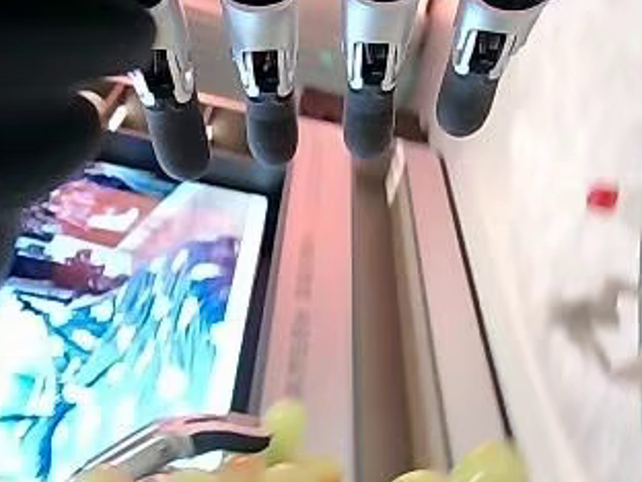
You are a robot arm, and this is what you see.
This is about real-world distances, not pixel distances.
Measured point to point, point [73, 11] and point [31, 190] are 16 millimeters apart.
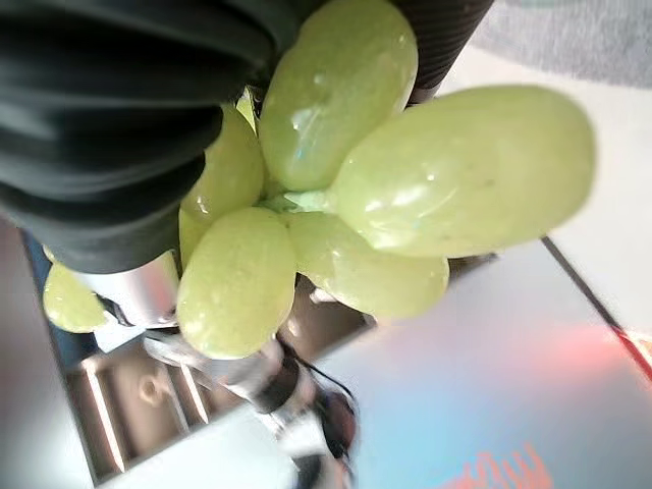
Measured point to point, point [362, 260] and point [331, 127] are 35 millimeters apart.
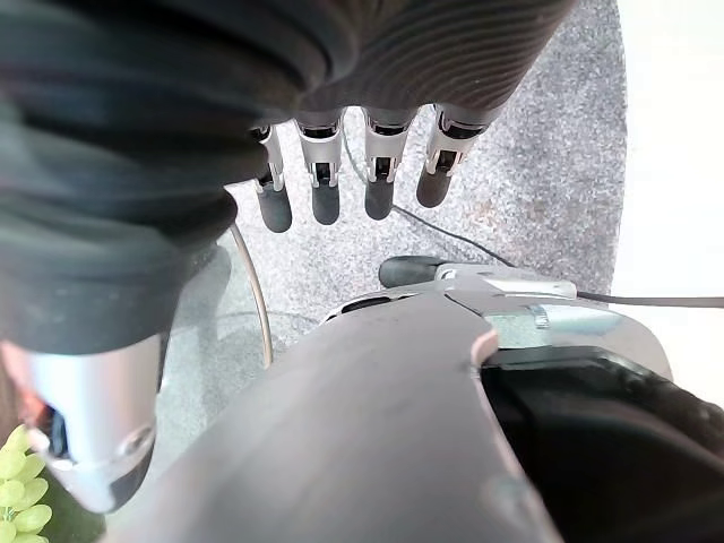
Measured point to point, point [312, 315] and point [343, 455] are 592 millimeters apart.
